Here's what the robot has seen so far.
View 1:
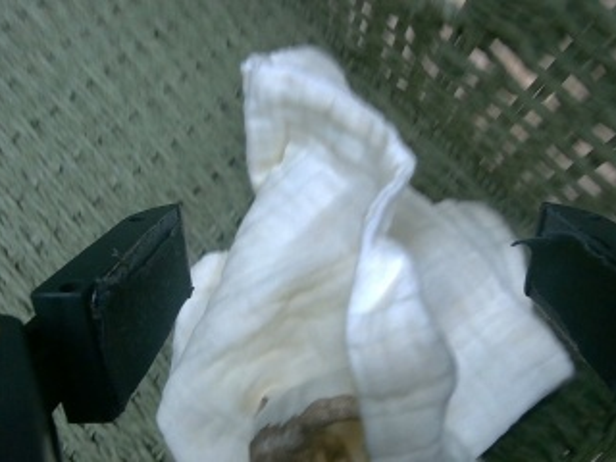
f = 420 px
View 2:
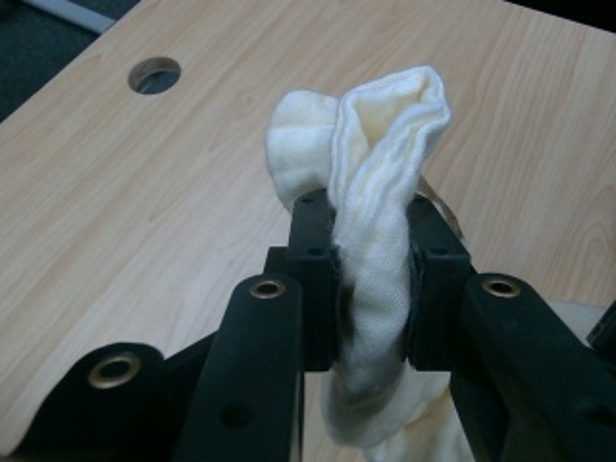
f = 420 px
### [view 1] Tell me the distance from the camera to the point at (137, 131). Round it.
About 8 inches

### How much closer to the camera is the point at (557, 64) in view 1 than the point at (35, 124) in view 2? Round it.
11 inches

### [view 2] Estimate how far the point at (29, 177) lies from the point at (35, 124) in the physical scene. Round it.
About 2 inches

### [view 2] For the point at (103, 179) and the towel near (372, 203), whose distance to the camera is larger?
The point at (103, 179)

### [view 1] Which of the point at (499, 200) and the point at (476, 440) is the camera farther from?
The point at (499, 200)

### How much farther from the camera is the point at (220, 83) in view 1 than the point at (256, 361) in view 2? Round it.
6 inches

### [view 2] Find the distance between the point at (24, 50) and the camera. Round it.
About 57 inches

